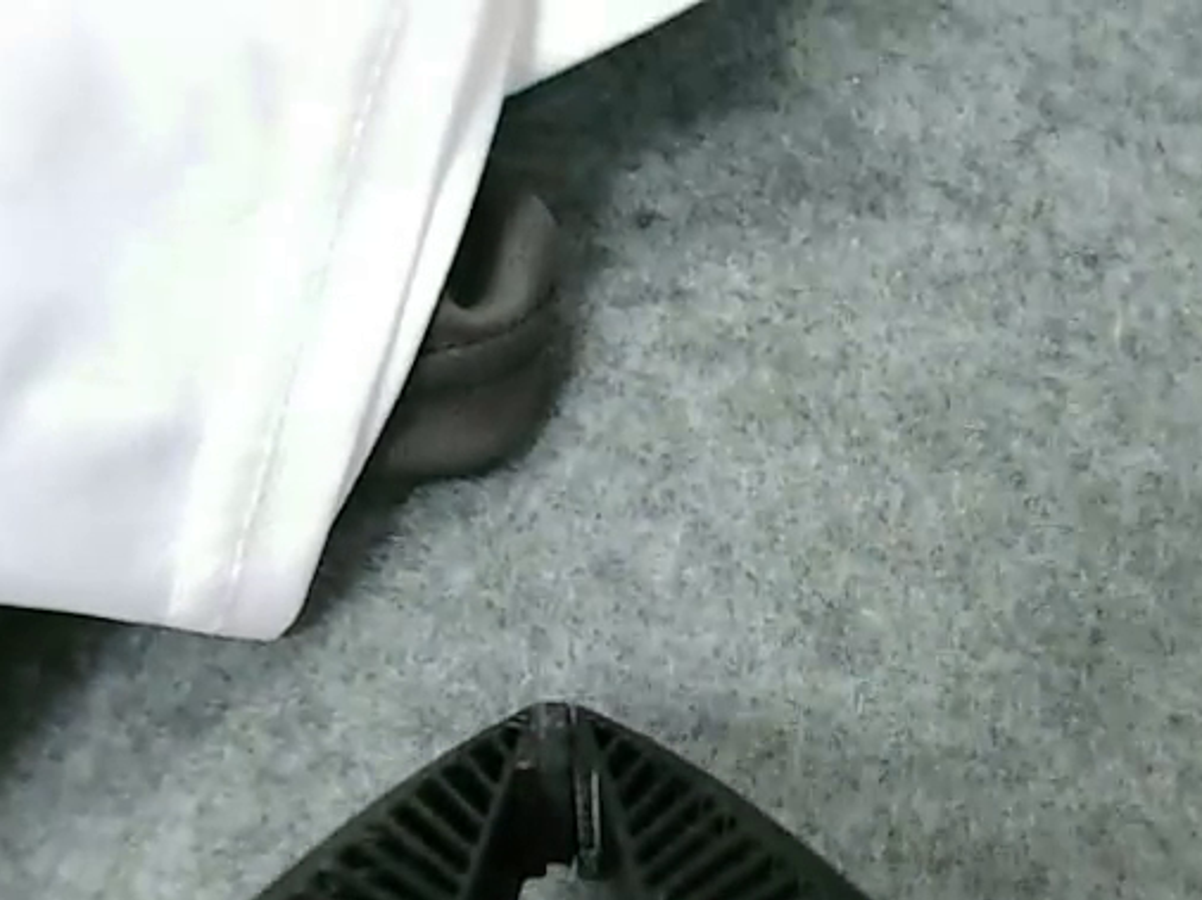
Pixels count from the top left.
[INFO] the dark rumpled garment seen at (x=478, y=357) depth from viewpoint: 15cm
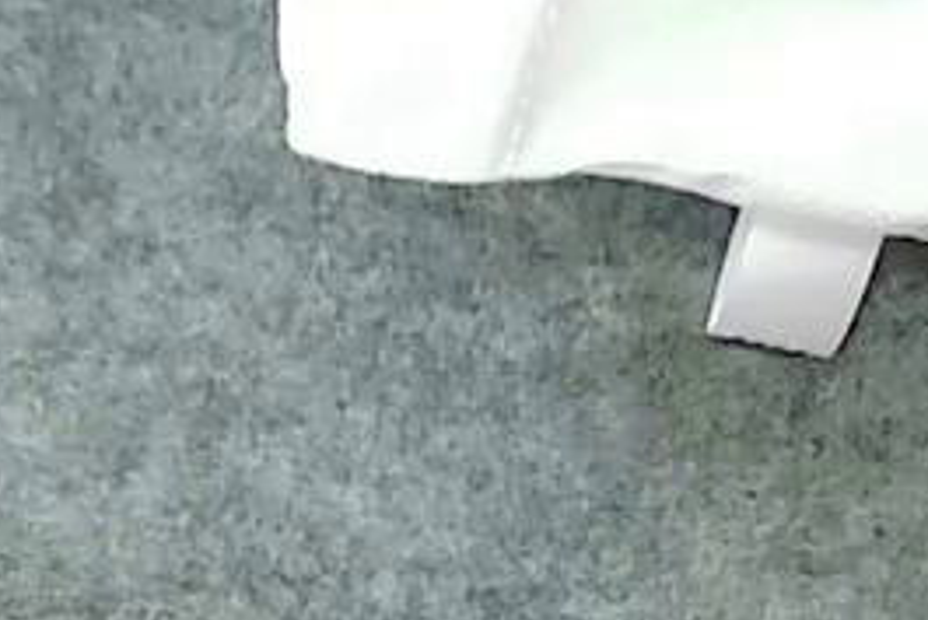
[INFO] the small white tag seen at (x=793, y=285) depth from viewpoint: 17cm
